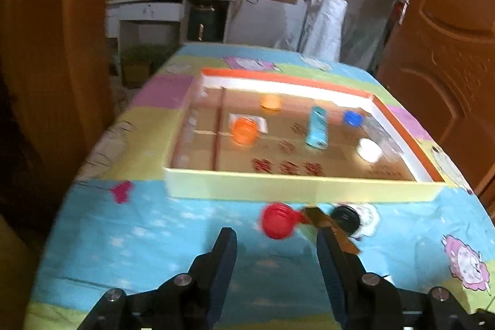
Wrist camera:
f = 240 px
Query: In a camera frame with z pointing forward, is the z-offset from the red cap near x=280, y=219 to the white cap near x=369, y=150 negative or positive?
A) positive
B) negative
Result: A
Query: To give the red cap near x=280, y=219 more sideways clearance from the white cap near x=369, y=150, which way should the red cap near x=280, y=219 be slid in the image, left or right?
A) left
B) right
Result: A
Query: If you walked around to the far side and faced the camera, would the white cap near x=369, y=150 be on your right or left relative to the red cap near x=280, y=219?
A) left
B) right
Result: A
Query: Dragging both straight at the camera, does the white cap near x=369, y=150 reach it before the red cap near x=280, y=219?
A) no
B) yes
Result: A
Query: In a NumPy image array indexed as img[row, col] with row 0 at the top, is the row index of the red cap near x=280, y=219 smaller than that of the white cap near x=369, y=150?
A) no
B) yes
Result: A
